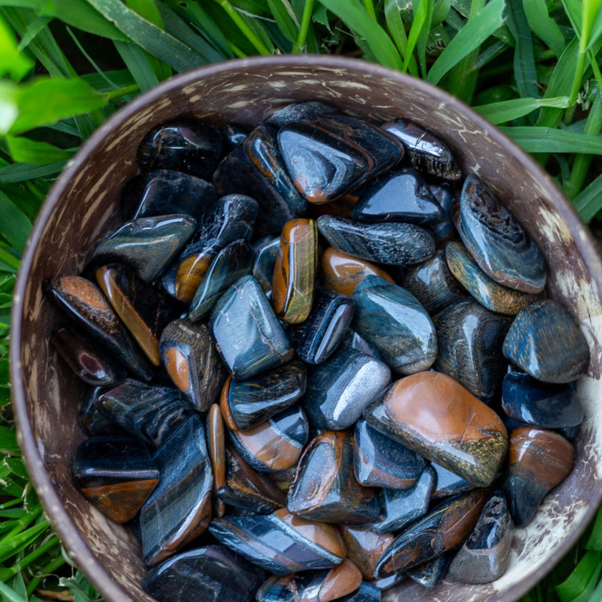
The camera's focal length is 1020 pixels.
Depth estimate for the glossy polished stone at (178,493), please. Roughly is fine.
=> roughly 21 cm
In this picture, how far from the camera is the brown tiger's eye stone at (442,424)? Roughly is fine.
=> roughly 21 cm
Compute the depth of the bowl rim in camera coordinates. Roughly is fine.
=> roughly 19 cm
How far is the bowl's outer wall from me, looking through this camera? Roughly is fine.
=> roughly 21 cm
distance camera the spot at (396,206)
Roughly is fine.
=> roughly 22 cm
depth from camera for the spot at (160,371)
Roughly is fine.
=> roughly 22 cm
